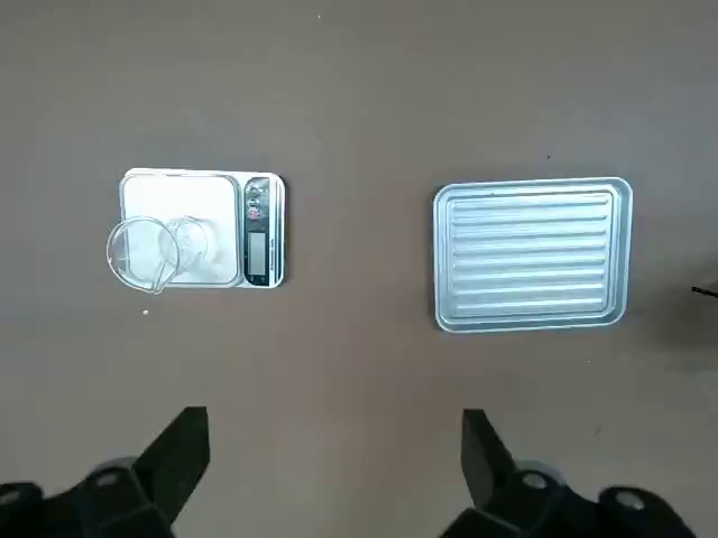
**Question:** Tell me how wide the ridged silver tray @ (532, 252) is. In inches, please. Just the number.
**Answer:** 10.1

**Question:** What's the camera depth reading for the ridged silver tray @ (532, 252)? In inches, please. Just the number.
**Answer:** 22.7

